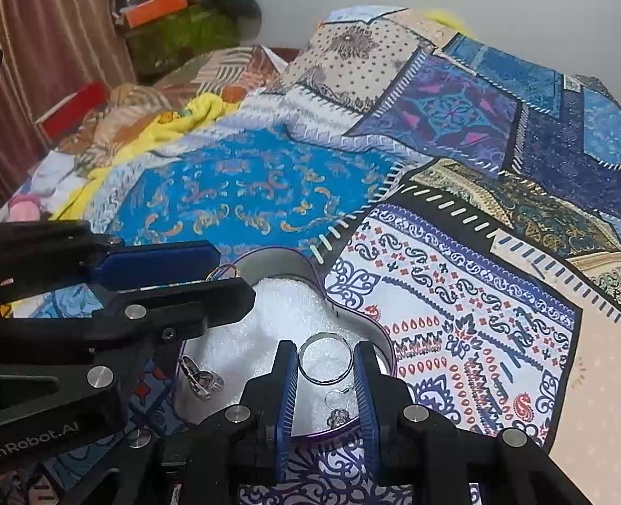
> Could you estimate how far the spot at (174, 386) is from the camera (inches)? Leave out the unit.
5.1
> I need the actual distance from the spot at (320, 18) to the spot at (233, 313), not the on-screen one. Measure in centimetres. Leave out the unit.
159.3
